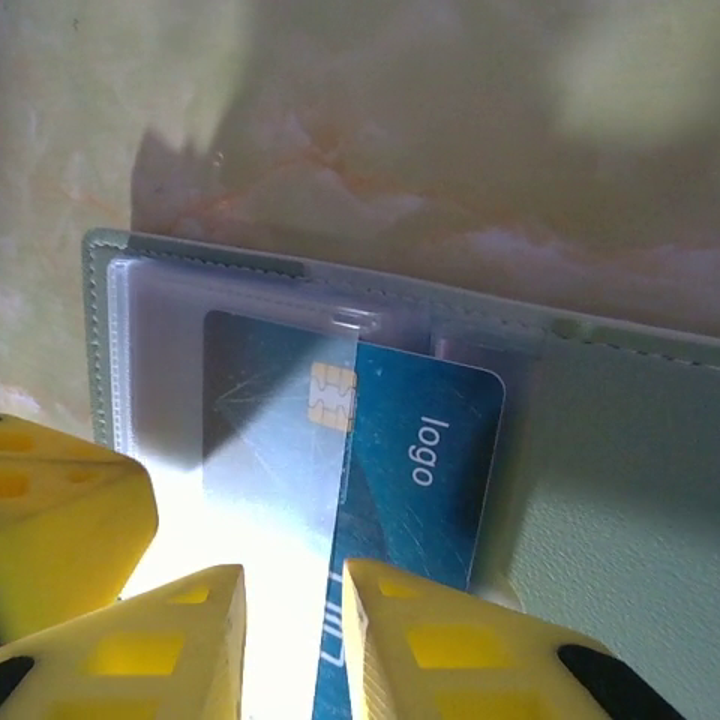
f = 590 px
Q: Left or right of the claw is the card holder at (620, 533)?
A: right
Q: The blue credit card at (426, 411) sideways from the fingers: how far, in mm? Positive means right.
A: 21
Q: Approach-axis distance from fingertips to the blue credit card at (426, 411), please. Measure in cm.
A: 1.3
